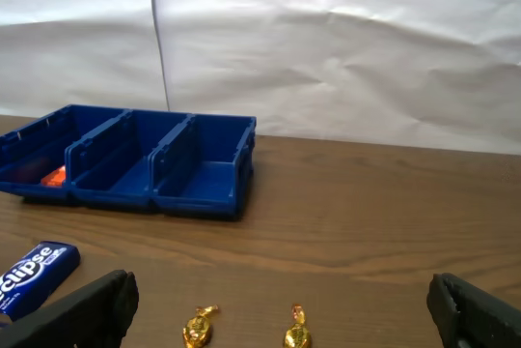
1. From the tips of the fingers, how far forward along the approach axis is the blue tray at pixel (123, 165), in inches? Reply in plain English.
The gripper's remaining advance to be level with the blue tray at pixel (123, 165) is 13.2 in.
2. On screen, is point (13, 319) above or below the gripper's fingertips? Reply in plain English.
In the image, point (13, 319) is below the gripper's fingertips.
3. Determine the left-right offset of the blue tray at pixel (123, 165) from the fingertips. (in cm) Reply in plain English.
To line the gripper up with the blue tray at pixel (123, 165), it needs to move 24.3 cm left.
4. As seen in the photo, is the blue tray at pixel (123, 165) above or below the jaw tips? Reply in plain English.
In the photo, the blue tray at pixel (123, 165) is above the jaw tips.
